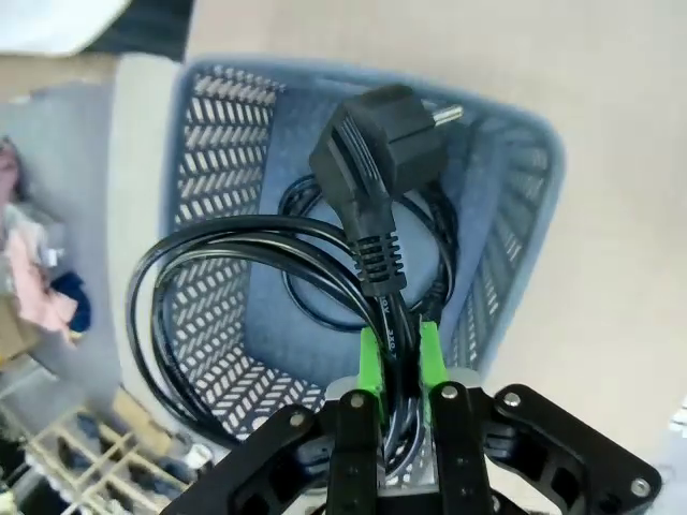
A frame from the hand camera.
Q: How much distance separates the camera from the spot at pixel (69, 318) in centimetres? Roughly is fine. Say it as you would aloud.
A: One hundred ninety-four centimetres.
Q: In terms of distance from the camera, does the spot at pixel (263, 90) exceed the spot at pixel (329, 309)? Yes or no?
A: No.
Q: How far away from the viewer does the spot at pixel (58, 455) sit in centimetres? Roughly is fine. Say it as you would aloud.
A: Two hundred twenty-seven centimetres.
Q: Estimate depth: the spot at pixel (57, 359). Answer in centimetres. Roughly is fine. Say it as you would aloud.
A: Two hundred forty-one centimetres.
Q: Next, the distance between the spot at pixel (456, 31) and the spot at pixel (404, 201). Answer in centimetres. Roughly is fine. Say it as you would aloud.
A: Fourteen centimetres.
